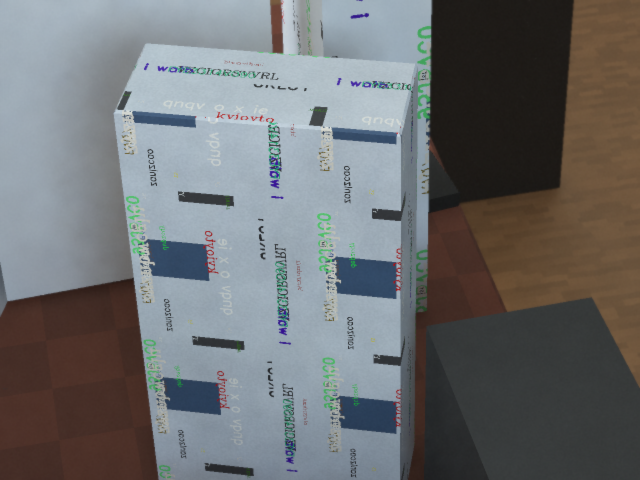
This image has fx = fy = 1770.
Prompt: Next: depth of the surface at column 420, row 379 minus depth of the box at column 274, row 261. Measure in mm.
Response: approximately 121 millimeters

Prompt: How distant is the box at column 274, row 261 from the surface at column 300, row 59, in mm?
Response: approximately 63 millimeters

Prompt: Give the range difference of the surface at column 69, row 248 relative to the surface at column 357, row 404. Measure in mm.
Response: approximately 116 millimeters

Prompt: Which is closest to the camera between the surface at column 104, row 279 and the surface at column 258, row 206?
Response: the surface at column 258, row 206

Prompt: Please estimate how far the surface at column 258, row 206 lies from the surface at column 373, row 84. Measure in mm.
Response: approximately 50 millimeters

